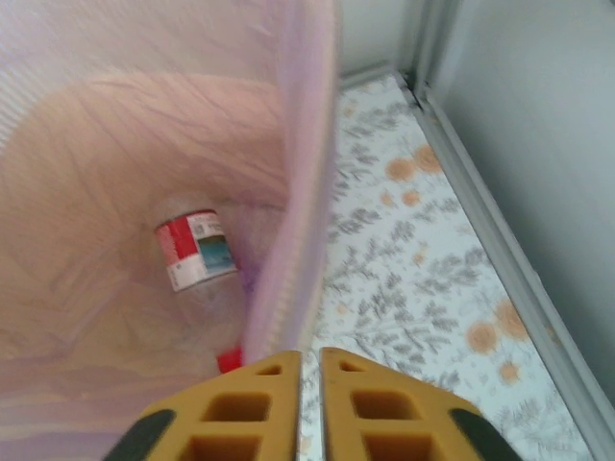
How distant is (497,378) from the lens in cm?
35.9

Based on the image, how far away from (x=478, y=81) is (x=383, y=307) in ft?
1.116

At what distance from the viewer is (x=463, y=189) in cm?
43.1

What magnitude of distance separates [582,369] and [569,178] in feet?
0.683

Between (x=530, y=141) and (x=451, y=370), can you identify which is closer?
(x=451, y=370)

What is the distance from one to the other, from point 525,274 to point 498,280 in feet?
0.109

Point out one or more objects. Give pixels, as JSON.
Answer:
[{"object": "red-labelled bottle", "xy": [195, 250]}]

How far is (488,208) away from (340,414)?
413 millimetres

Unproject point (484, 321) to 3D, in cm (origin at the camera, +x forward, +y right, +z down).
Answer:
(37.8, 17.7, 9.2)

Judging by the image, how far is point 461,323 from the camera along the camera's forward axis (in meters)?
0.379

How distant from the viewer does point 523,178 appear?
49.9 cm

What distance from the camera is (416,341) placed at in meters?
0.378

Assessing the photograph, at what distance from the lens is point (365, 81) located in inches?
19.52

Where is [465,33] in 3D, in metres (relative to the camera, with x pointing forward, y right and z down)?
(0.463, 0.194, -0.243)

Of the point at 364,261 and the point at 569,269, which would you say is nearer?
the point at 364,261

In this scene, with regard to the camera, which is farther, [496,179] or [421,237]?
[496,179]

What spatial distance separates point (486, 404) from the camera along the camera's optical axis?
1.157ft

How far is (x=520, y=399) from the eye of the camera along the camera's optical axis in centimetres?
35.2
